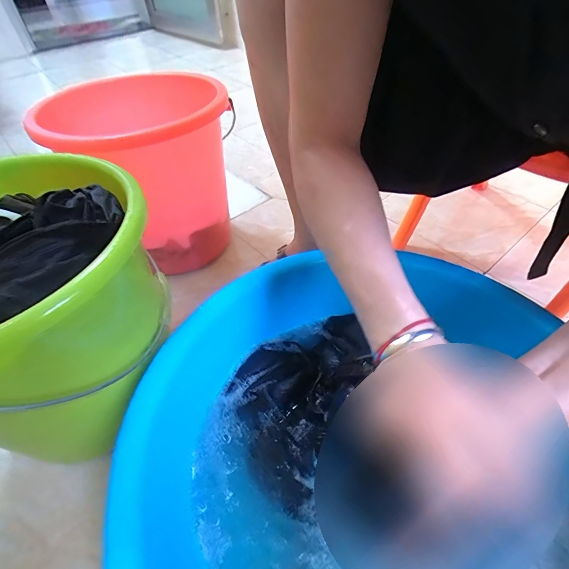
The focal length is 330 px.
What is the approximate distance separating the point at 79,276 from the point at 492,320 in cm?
46.8

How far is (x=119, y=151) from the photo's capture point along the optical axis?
446 millimetres

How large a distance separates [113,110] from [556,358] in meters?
0.79

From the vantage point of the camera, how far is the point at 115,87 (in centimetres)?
60.5

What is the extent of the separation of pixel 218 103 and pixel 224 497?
550 mm

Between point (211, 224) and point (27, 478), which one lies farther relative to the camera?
point (211, 224)

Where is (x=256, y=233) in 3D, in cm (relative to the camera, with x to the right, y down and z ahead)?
(-6.8, -12.1, 78.7)

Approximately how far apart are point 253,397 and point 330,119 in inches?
13.39

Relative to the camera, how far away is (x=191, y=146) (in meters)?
0.51

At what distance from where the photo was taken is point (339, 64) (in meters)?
0.26

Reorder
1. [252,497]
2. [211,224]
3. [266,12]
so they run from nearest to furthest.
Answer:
[266,12] → [252,497] → [211,224]

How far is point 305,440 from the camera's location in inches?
15.79

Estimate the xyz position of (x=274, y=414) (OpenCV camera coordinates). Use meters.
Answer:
(-0.013, 0.166, 0.424)

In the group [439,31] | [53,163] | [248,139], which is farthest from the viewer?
[248,139]

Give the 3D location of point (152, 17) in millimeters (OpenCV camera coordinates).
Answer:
(-858, -1730, 2151)

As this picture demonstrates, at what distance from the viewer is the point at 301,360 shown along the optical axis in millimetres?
471

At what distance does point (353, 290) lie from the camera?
302 millimetres

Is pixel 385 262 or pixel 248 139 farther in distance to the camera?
pixel 248 139

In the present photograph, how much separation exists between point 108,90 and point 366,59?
0.55 m

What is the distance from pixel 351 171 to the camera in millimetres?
307

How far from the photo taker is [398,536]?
0.33 meters

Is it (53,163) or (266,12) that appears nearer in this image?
(266,12)

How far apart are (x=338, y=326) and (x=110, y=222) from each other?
328mm
